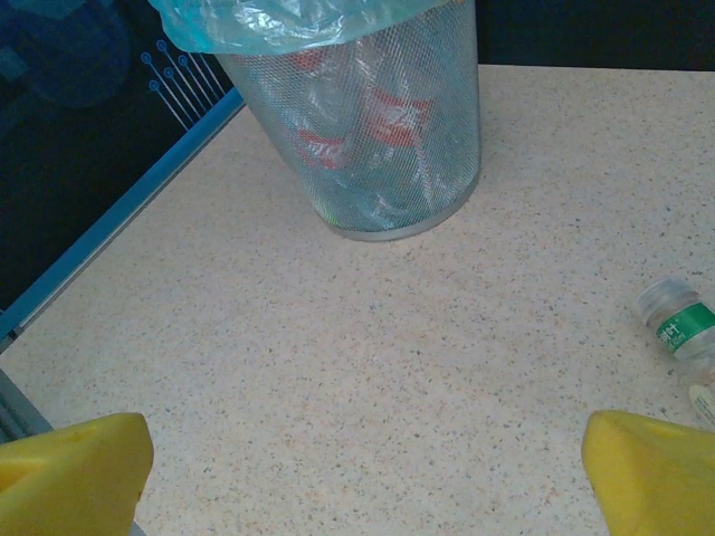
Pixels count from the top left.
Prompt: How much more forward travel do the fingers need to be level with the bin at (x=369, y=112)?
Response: about 31.0cm

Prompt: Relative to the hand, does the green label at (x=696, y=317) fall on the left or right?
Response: right

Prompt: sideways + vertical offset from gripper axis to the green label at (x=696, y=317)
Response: 22.9cm to the right / 8.7cm down

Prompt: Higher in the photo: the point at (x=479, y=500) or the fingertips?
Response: the fingertips

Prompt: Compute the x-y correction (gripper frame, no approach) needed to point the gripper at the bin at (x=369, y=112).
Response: 0.5cm to the right / 3.2cm up

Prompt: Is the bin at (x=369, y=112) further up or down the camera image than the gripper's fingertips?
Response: up

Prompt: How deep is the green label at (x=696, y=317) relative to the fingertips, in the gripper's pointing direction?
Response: about 18.6cm

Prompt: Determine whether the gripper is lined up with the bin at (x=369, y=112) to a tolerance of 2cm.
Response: no

